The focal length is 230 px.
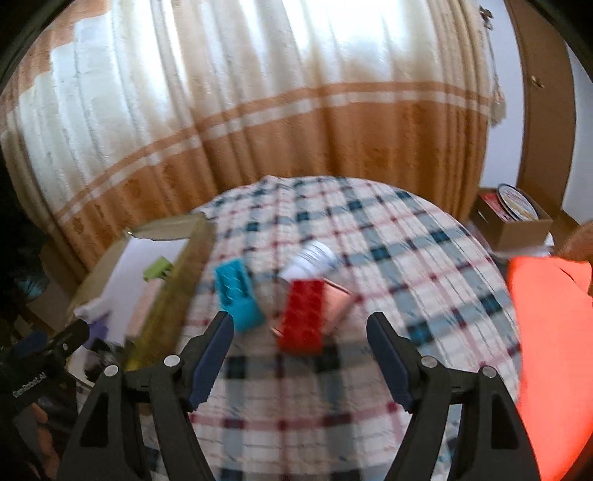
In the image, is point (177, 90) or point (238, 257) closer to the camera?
point (238, 257)

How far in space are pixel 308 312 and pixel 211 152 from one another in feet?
1.870

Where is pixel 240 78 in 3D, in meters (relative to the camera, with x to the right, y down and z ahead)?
(-0.144, -0.434, 0.423)

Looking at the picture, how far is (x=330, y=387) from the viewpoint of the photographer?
0.154 metres

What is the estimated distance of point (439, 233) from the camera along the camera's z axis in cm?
24.1

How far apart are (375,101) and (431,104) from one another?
6.96 inches

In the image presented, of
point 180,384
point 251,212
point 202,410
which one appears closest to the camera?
point 180,384

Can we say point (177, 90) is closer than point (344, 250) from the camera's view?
No

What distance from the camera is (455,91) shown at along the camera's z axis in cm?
41.4

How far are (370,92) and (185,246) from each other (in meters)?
0.618

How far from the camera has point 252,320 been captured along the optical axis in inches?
8.01

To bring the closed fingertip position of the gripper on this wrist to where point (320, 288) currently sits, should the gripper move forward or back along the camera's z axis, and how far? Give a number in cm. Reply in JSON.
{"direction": "forward", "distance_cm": 5.7}

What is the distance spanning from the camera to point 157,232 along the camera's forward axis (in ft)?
1.152

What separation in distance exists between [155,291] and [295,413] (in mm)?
179

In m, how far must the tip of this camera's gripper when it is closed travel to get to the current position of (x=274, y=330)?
0.068

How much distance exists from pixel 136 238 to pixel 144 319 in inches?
10.21

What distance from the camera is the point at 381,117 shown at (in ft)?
1.800

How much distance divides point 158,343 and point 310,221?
251 millimetres

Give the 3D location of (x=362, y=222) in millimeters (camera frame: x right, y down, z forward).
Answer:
(86, -44, 298)

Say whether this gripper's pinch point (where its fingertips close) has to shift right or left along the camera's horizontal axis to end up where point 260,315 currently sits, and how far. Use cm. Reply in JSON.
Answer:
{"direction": "left", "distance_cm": 3.7}

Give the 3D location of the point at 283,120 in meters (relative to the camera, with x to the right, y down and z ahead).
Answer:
(-0.039, -0.341, 0.506)

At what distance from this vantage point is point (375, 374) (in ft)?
0.501

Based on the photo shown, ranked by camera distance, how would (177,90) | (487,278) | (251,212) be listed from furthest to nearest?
(177,90) > (251,212) > (487,278)

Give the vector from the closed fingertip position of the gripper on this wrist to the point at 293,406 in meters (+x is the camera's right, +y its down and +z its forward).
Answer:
(-0.005, 0.080, 0.019)

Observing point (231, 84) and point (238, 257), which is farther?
point (231, 84)

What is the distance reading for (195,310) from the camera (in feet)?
0.794

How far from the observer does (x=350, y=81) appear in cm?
49.4
